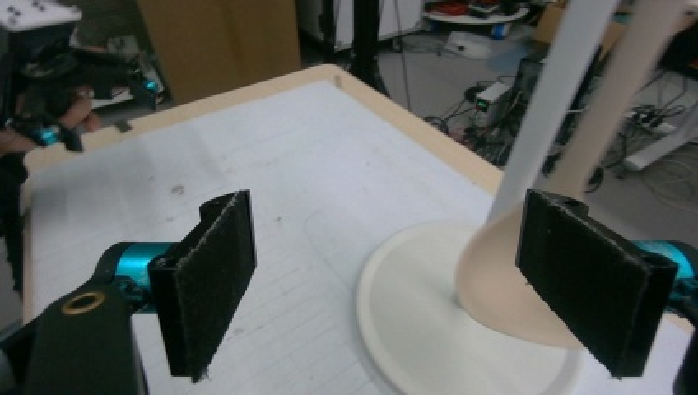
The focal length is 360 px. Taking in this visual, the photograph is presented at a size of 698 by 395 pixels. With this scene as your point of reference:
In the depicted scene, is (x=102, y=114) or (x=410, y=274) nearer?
(x=410, y=274)

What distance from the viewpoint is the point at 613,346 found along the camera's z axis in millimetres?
70

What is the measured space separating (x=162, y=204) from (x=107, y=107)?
6.055 feet

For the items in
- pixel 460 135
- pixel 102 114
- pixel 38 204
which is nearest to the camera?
pixel 38 204

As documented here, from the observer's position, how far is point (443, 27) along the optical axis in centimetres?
276.4

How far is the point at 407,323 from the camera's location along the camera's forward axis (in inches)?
12.87

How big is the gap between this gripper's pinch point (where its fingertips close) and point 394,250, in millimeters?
282

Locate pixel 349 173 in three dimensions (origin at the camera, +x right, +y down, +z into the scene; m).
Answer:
(0.003, -0.035, 0.501)

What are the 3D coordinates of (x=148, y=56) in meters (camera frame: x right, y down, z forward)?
(-1.136, -0.810, 2.027)

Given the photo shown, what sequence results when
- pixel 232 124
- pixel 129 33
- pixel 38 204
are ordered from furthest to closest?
pixel 129 33 > pixel 232 124 > pixel 38 204

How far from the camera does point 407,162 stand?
1.693 feet

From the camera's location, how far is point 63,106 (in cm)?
37.2

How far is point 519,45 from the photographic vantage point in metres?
2.50

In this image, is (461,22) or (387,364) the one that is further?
(461,22)

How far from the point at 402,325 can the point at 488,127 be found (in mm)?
1591

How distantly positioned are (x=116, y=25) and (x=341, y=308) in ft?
8.09

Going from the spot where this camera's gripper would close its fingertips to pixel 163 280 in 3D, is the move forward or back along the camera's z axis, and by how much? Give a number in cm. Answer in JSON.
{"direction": "back", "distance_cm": 4.8}

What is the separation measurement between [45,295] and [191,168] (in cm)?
22.4

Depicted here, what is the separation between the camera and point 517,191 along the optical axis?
23.4 cm

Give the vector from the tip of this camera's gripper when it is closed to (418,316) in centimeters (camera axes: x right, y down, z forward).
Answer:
(5.7, 10.2, 21.9)

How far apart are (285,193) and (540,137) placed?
1.086ft

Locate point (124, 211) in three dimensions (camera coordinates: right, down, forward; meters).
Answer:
(-0.287, 0.017, 0.456)

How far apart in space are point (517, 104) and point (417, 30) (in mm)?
1308

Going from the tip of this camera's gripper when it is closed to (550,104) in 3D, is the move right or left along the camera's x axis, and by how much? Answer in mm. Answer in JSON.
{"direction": "right", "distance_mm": 102}

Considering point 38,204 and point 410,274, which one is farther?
point 38,204

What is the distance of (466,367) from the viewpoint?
0.30 m

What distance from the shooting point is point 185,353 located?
68mm
